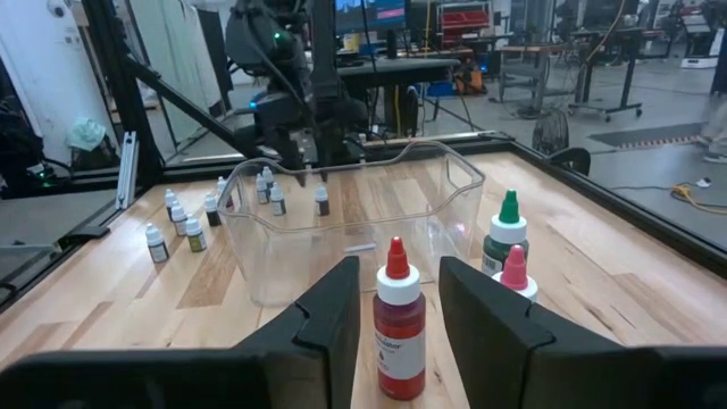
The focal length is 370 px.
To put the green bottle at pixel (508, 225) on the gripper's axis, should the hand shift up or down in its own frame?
Shift down.

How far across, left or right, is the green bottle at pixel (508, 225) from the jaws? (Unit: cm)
Just about 10.1 centimeters to the right.

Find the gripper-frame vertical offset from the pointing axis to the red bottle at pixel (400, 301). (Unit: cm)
It's 7.7 centimeters down.

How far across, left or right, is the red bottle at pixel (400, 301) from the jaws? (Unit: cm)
Just about 1.1 centimeters to the right.

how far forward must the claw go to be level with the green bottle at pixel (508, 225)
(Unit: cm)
That'd be 16.7 centimeters.

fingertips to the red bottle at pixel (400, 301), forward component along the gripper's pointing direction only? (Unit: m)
About 0.093 meters, forward only.

